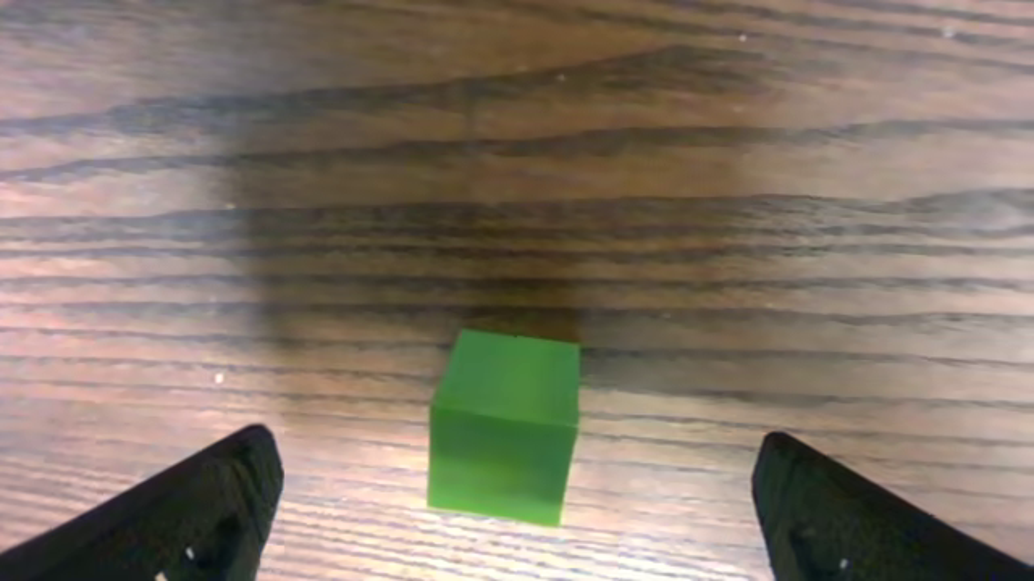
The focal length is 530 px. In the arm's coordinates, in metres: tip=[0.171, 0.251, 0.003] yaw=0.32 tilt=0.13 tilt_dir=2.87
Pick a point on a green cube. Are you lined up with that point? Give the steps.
Green cube: pixel (504, 405)
Where the gripper would land: (516, 458)
Gap right in the image ~ -0.002 m
Gap up in the image ~ 0.012 m
Image right, in the arm's axes = (cos(yaw), sin(yaw)) = (cos(0.32), sin(0.32)) = (0.949, 0.315)
Image up, in the arm's axes = (-sin(yaw), cos(yaw)) = (-0.315, 0.949)
Move = gap right * image right + gap up * image up = -0.002 * (0.949, 0.315) + 0.012 * (-0.315, 0.949) = (-0.006, 0.011) m
Target = tip + move = (0.171, 0.251) + (-0.006, 0.011) = (0.165, 0.262) m
Distance to move = sqrt((-0.006)**2 + 0.011**2) = 0.013 m
Lined up (within 0.02 m)? 0.013 < 0.02, so yes
